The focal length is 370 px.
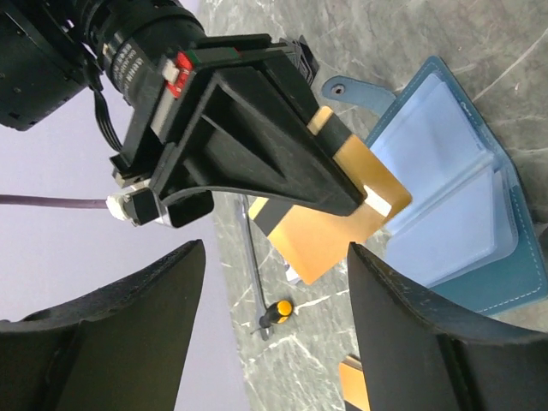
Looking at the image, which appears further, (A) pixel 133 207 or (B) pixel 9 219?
(B) pixel 9 219

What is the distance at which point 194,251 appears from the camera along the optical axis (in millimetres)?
135

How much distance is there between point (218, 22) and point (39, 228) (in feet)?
1.494

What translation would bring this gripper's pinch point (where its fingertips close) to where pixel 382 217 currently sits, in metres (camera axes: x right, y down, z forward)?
(0.044, -0.014, 0.002)

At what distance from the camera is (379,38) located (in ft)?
0.901

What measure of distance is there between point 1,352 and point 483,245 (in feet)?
0.557

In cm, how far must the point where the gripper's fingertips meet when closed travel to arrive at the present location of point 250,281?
45.1

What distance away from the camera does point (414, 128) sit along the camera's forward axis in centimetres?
23.9

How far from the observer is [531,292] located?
152 mm

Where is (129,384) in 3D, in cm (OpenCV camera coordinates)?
(-3.2, 4.0, 8.3)

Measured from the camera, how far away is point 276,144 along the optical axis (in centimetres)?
16.4

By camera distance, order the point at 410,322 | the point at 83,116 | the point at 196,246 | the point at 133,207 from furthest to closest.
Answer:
1. the point at 83,116
2. the point at 133,207
3. the point at 196,246
4. the point at 410,322

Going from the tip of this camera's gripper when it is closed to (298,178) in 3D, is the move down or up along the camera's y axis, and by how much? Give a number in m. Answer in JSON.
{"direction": "up", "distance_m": 0.030}

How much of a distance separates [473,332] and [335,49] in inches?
12.22

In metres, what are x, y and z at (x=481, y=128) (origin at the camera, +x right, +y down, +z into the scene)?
(0.116, -0.043, 0.201)

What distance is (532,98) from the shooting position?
0.178 meters

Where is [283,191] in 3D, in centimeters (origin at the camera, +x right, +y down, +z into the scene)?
(0.5, -0.7, 17.5)

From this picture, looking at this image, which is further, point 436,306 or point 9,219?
point 9,219

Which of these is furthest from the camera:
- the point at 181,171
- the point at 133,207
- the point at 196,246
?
the point at 133,207

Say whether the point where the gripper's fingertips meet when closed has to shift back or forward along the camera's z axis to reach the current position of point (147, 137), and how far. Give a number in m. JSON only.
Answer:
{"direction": "forward", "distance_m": 0.042}

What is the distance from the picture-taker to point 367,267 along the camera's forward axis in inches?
4.43

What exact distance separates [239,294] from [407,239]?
1.484ft

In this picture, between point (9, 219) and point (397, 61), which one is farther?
point (9, 219)

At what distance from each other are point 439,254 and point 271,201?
0.092 meters

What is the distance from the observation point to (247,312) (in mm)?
612

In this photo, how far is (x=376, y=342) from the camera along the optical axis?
0.101 meters

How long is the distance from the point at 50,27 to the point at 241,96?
0.127m
